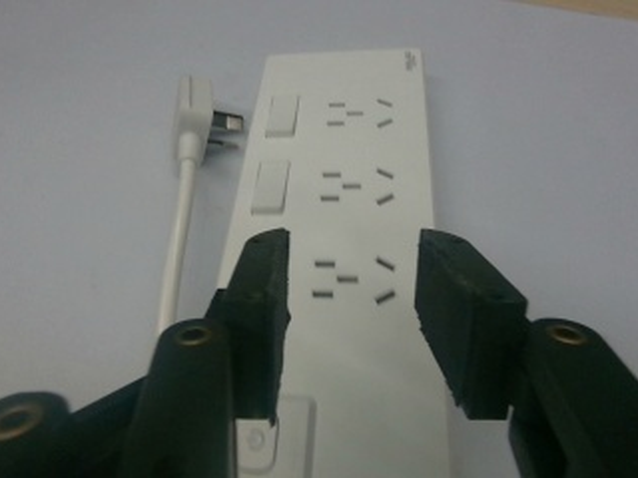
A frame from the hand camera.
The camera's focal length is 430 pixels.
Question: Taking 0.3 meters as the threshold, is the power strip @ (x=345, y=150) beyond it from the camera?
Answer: no

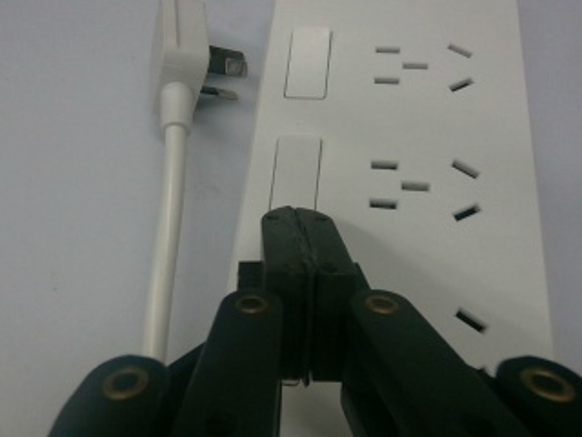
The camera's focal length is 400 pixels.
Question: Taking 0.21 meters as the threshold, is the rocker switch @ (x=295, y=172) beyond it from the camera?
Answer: no

